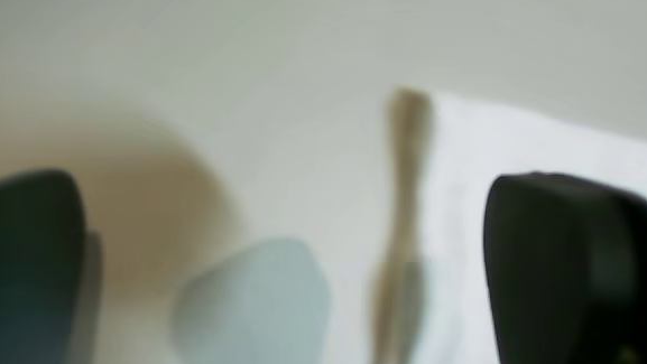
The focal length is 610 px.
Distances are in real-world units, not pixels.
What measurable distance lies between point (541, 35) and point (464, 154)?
54 mm

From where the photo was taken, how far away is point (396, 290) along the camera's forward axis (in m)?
0.172

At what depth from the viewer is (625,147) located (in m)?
0.214

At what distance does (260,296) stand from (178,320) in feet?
0.073

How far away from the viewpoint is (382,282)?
0.562 feet

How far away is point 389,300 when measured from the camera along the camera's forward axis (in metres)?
0.171

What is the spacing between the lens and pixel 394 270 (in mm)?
173

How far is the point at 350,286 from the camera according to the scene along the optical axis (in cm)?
16.8

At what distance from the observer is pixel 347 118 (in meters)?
0.180

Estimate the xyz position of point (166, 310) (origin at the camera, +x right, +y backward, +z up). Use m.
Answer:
(-0.040, -0.150, -0.033)

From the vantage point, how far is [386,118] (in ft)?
0.605

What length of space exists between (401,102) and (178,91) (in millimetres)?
66

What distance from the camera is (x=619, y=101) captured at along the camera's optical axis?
0.217 m

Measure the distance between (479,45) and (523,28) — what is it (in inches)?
0.76

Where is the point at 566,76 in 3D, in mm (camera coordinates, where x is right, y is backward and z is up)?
(81, -212, 35)

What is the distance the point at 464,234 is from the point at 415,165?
2.5 centimetres

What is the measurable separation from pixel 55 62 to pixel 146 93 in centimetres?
2.4

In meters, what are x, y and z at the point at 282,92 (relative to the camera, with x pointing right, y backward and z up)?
(-0.012, -0.175, 0.025)
